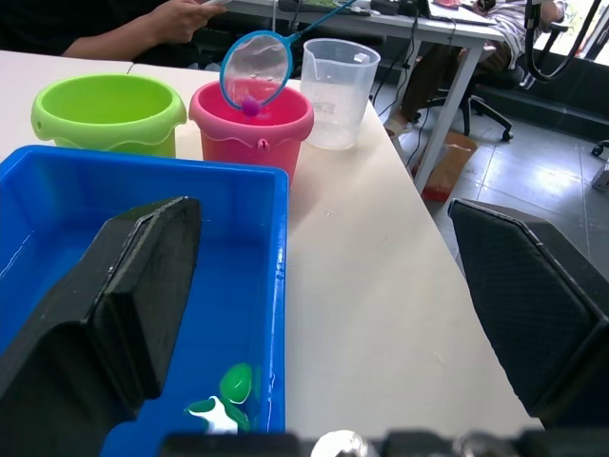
camera-nearest of point (159,208) and point (328,311): point (159,208)
point (259,170) depth value (centimeters): 28.5
Distance (point (166,265), point (259,170)) (centimeters): 22.0
point (166,265) distance to camera (centimeters): 7.2
nearer the camera, point (518,232) or point (472,29): point (518,232)
depth at point (338,160) (centimeters): 47.6
true distance point (328,311) to point (518,232) (centimeters): 22.5
